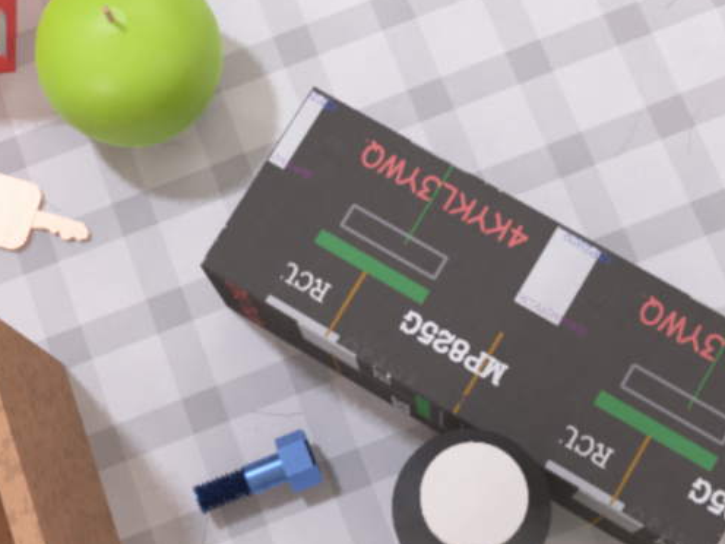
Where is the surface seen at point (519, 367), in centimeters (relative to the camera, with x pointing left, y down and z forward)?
(-5.2, 3.2, 50.0)

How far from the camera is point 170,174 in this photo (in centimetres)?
59.7

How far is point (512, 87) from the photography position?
0.598m

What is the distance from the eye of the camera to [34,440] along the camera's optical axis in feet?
1.578

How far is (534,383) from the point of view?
1.637 ft

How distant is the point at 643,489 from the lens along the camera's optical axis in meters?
0.489

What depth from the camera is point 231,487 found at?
553mm

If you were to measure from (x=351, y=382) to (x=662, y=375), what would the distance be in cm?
12.8

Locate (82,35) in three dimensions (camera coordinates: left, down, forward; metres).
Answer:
(0.102, -0.086, 0.543)

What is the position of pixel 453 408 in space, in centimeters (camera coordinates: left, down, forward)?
(-3.0, 4.5, 49.8)

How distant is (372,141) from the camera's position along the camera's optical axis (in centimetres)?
52.2

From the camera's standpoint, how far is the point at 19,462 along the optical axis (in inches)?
17.77

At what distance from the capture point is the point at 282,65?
60.5 cm
